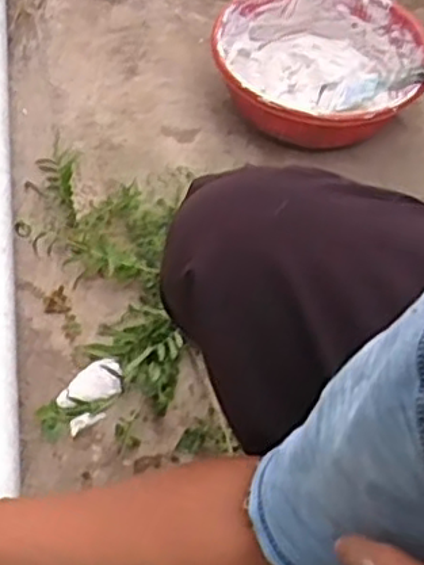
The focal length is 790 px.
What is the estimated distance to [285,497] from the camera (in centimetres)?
37.3

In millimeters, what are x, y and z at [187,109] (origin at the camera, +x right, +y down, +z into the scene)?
(-31, -220, 989)

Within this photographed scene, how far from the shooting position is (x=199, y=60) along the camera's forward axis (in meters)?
1.065

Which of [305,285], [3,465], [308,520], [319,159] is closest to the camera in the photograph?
[308,520]

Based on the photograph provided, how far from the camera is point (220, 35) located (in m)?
0.948

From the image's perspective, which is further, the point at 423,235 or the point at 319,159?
the point at 319,159

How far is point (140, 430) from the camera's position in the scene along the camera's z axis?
737mm

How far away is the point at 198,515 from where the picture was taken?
43.0cm

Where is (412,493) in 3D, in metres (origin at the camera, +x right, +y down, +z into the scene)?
(0.072, 0.075, 0.295)

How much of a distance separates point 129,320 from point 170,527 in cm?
39.1

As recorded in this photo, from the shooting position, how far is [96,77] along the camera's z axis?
1.012m

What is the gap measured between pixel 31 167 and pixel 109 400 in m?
0.317

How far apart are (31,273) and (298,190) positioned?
44.8 centimetres

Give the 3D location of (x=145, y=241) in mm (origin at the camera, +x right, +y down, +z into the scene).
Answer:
(-70, -43, 831)

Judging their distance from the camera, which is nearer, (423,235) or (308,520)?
(308,520)

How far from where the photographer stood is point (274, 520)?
385mm

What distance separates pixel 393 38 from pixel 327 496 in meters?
0.800

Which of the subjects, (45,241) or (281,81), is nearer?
(45,241)

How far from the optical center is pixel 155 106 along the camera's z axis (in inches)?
38.69

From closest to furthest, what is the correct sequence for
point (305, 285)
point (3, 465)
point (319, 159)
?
point (305, 285) → point (3, 465) → point (319, 159)

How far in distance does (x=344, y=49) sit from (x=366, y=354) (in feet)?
2.603

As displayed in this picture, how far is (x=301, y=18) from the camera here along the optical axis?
3.420 feet

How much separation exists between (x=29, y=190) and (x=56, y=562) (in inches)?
20.80
